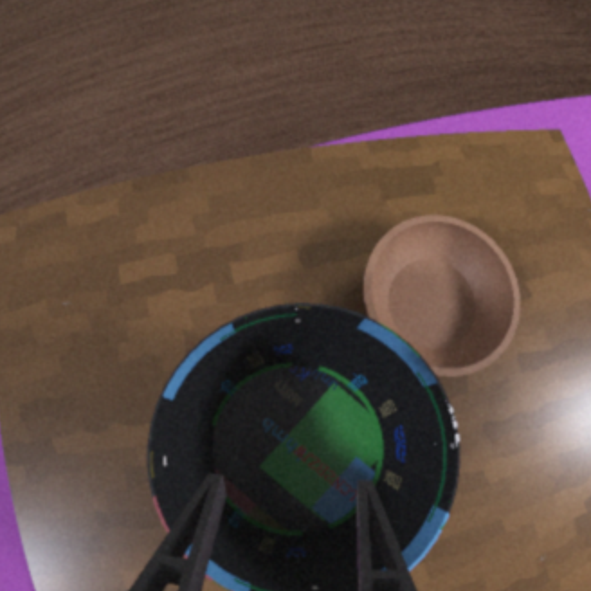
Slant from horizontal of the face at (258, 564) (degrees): 82
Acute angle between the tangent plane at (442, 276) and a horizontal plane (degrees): 0
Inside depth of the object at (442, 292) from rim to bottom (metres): 0.024
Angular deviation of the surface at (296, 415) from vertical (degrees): 90
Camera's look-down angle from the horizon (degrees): 74
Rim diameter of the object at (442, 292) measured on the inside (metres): 0.087
